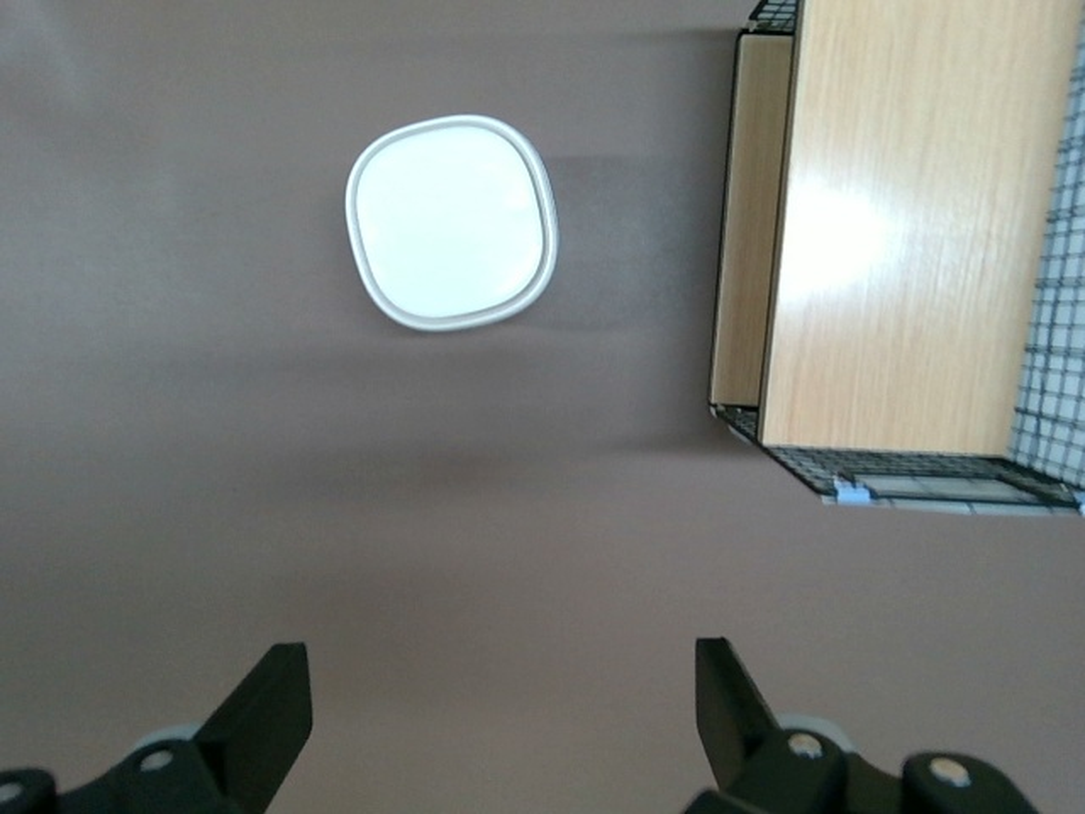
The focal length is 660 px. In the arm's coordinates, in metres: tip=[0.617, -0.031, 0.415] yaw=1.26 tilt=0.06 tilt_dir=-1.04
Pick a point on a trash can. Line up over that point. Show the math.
Trash can: pixel (451, 221)
Where the gripper would land: (559, 388)
Offset right in the picture ≈ -0.062 m
Offset up in the picture ≈ 0.126 m
Picture right, in the arm's axes = (cos(yaw), sin(yaw)) = (cos(1.26), sin(1.26)) = (0.306, 0.952)
Picture up, in the arm's axes = (-sin(yaw), cos(yaw)) = (-0.952, 0.306)
Move = offset right · picture right + offset up · picture up = -0.062 · (0.306, 0.952) + 0.126 · (-0.952, 0.306) = (-0.139, -0.020) m
New position = tip + move = (0.617, -0.031) + (-0.139, -0.020) = (0.478, -0.051) m
Length of the move = √((-0.139)² + (-0.020)²) = 0.140 m
Lined up before moving (within 0.02 m)? 0.140 ≥ 0.02, so no
